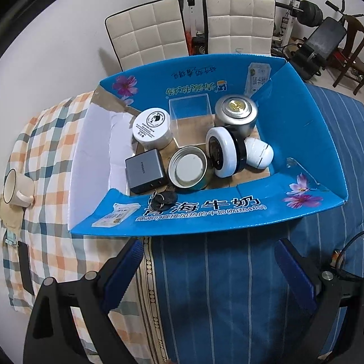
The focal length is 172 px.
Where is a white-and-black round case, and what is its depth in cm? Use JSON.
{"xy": [225, 153], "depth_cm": 21.3}
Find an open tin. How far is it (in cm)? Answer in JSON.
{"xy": [188, 168], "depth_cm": 24.9}
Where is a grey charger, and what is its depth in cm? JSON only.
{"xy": [145, 171], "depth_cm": 24.4}
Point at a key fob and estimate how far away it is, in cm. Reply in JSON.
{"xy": [164, 199], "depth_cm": 20.6}
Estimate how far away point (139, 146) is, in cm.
28.9
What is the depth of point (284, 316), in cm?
21.5
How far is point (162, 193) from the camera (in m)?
0.215
